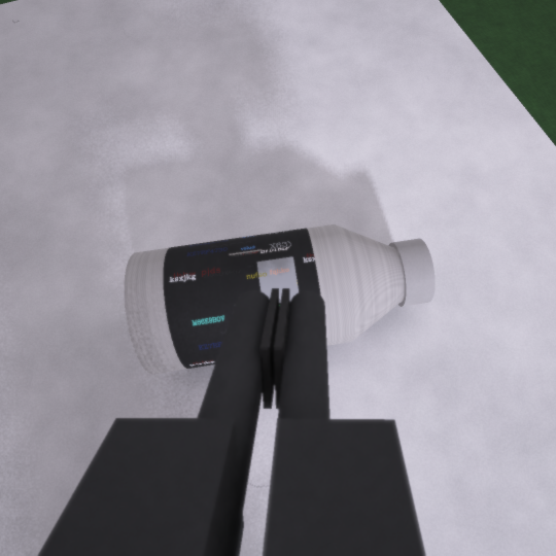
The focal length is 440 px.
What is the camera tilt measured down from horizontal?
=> about 66°
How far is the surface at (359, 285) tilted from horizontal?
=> about 39°
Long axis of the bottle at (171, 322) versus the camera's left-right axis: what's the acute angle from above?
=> about 8°
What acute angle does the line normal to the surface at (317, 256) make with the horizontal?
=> about 86°
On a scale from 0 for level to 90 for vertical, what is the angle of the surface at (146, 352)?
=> about 58°
